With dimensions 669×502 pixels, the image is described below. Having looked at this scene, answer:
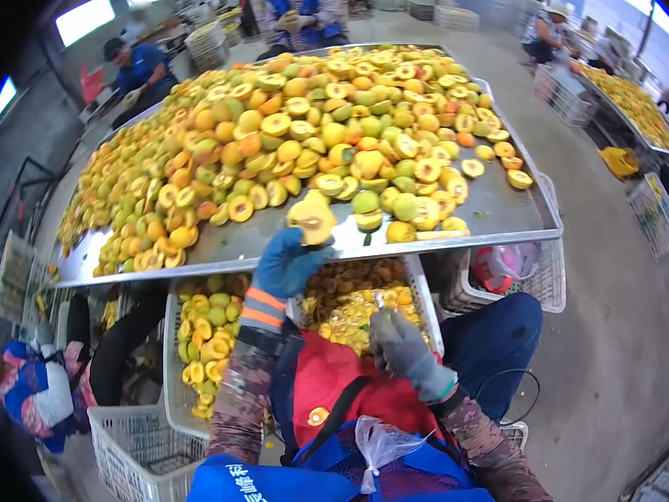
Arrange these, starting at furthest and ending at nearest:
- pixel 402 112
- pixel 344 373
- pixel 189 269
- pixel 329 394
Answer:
pixel 402 112 → pixel 189 269 → pixel 344 373 → pixel 329 394

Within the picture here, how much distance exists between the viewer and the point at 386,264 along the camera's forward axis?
80.1 cm

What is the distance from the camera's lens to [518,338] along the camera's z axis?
346mm

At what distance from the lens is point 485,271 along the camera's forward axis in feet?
2.46

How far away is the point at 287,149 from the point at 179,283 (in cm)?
57.1

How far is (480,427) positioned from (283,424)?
0.37m

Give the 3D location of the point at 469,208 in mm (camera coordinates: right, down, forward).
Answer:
(321, -105, 549)

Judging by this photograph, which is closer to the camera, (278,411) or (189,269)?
(278,411)

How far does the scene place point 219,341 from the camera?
0.62 meters

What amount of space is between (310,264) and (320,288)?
16.51 inches

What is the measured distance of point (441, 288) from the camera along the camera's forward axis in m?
0.85

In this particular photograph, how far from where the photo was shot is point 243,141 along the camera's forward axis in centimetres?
51.9

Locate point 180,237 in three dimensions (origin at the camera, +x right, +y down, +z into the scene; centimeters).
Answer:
(-38.9, -3.6, 56.2)

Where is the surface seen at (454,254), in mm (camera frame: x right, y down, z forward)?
(320, 8, 639)

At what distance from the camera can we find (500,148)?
57.6cm

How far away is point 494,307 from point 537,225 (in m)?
0.27

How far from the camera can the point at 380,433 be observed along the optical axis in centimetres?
22.9

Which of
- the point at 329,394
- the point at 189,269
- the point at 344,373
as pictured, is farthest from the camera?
the point at 189,269

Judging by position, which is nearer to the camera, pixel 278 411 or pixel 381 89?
pixel 278 411

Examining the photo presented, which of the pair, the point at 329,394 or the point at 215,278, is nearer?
the point at 329,394

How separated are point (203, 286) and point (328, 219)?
0.58 m

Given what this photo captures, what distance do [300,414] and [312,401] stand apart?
36 mm

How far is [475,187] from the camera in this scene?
579 mm
